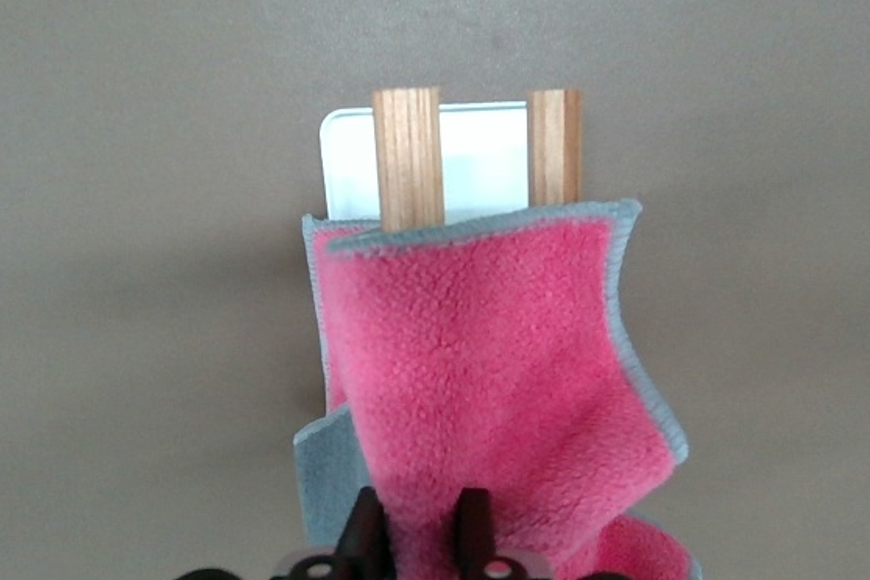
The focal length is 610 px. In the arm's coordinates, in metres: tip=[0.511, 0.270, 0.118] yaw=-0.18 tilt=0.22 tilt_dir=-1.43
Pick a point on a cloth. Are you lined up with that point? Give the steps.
Cloth: pixel (482, 362)
Spot straight below the gripper: (423, 523)
Error right in the image ≈ 0.016 m
Error up in the image ≈ 0.049 m
Image right, in the arm's axes = (cos(yaw), sin(yaw)) = (cos(-0.18), sin(-0.18)) = (0.984, -0.179)
Image up, in the arm's axes = (-sin(yaw), cos(yaw)) = (0.179, 0.984)
Move = error right × image right + error up × image up = 0.016 × (0.984, -0.179) + 0.049 × (0.179, 0.984) = (0.025, 0.045) m
New position = tip + move = (0.511, 0.270) + (0.025, 0.045) = (0.536, 0.315) m
Length of the move = √(0.025² + 0.045²) = 0.051 m
Lined up (within 0.02 m)? 0.051 ≥ 0.02, so no
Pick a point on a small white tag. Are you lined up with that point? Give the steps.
Small white tag: pixel (482, 136)
Spot straight below the gripper: (423, 523)
Error right in the image ≈ 0.030 m
Error up in the image ≈ 0.096 m
Image right, in the arm's axes = (cos(yaw), sin(yaw)) = (cos(-0.18), sin(-0.18)) = (0.984, -0.179)
Image up, in the arm's axes = (-sin(yaw), cos(yaw)) = (0.179, 0.984)
Move = error right × image right + error up × image up = 0.030 × (0.984, -0.179) + 0.096 × (0.179, 0.984) = (0.047, 0.089) m
New position = tip + move = (0.511, 0.270) + (0.047, 0.089) = (0.558, 0.359) m
Length of the move = √(0.047² + 0.089²) = 0.101 m
Lined up (within 0.02 m)? 0.101 ≥ 0.02, so no
